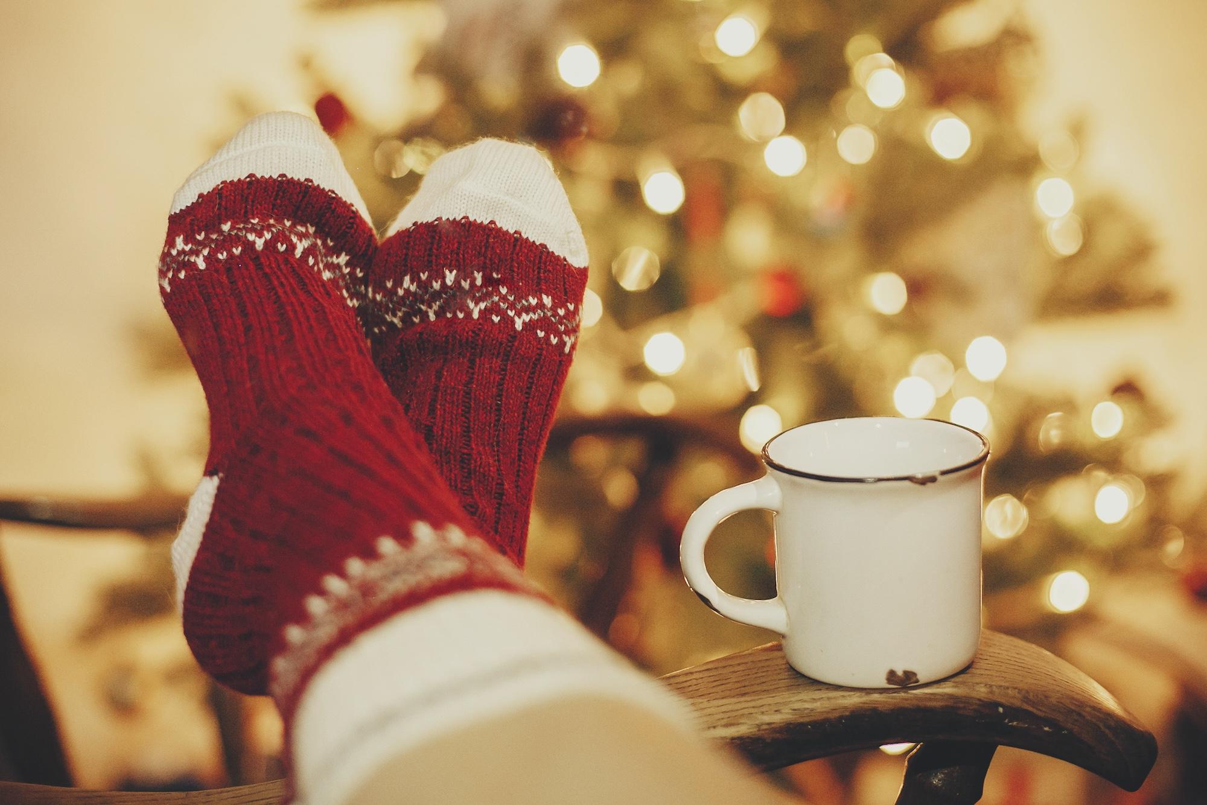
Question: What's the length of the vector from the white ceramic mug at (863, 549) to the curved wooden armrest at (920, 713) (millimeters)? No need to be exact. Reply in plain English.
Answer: The 3D distance between the white ceramic mug at (863, 549) and the curved wooden armrest at (920, 713) comes to 63 mm.

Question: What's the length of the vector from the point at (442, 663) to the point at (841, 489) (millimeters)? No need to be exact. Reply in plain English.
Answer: The 3D distance between the point at (442, 663) and the point at (841, 489) comes to 157 mm.

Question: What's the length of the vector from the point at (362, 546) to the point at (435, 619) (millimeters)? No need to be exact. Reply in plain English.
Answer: The 3D distance between the point at (362, 546) and the point at (435, 619) comes to 50 mm.

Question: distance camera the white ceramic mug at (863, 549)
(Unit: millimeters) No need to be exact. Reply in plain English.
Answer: The range from the camera to the white ceramic mug at (863, 549) is 419 mm.

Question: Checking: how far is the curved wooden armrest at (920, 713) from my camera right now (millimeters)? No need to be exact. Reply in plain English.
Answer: In this image, the depth of the curved wooden armrest at (920, 713) is roughly 420 mm.

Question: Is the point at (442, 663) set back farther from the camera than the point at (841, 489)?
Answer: no

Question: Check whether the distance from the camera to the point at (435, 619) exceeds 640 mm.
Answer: no

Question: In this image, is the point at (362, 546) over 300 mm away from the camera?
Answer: yes

